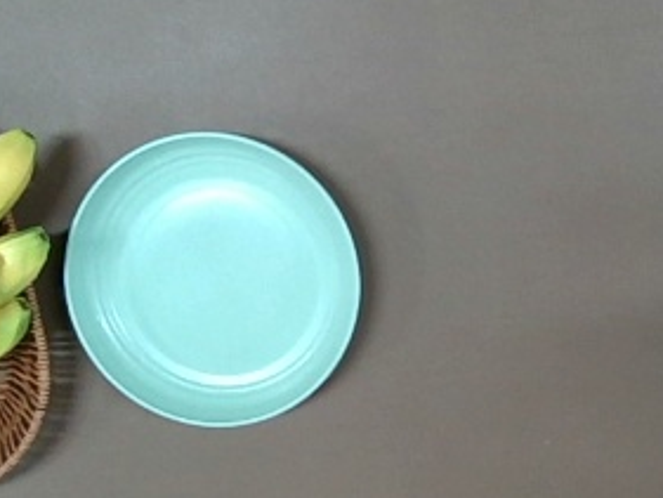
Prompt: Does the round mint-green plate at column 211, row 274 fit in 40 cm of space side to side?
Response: Yep.

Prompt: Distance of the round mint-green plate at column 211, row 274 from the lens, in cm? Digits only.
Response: 62.4

